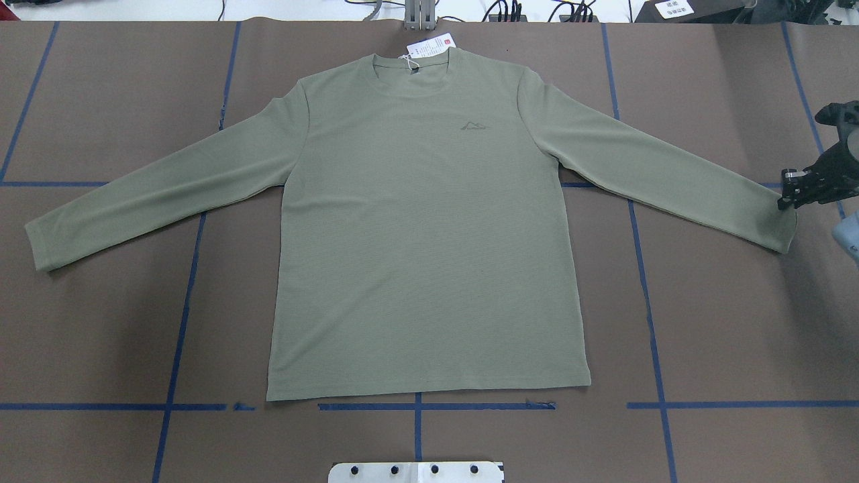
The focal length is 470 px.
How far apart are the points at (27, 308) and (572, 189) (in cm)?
98.5
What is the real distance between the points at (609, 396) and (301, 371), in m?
0.51
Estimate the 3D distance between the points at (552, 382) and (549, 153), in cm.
42.4
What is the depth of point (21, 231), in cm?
85.3
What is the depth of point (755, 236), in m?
0.86
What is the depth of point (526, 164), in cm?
91.4
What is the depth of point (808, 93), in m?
0.98
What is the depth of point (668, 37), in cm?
102.8
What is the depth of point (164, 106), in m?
0.95
